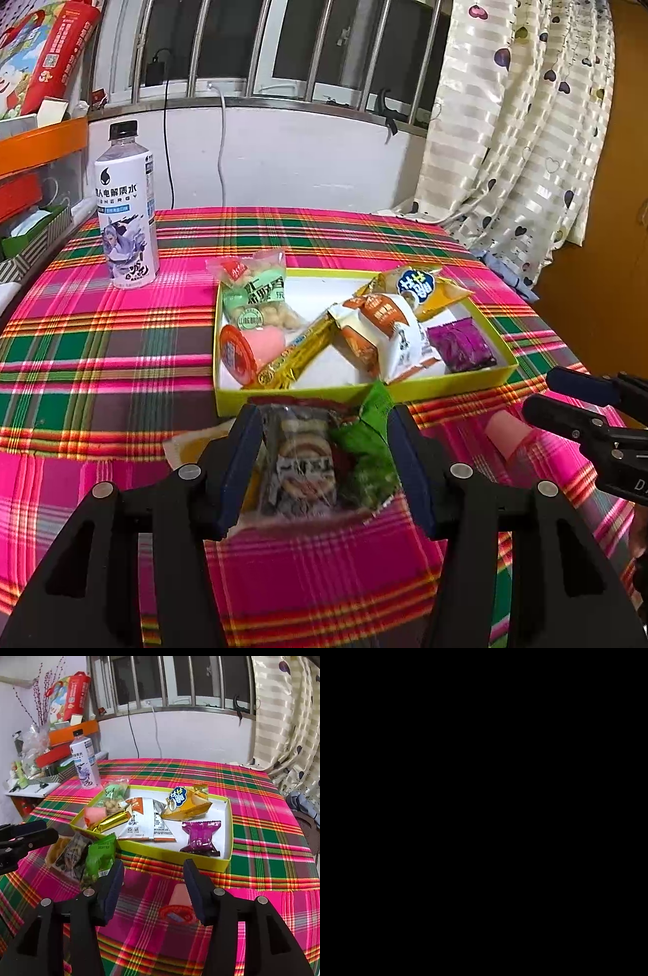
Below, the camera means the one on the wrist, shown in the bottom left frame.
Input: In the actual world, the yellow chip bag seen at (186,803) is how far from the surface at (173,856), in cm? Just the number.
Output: 8.7
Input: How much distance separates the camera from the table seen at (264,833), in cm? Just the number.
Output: 24.7
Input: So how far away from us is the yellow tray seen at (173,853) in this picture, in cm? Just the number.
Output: 19.8
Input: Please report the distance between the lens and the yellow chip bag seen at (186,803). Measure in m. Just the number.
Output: 0.241
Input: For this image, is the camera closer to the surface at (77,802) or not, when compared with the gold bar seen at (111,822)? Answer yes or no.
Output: no
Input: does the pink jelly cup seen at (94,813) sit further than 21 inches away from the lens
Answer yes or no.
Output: no
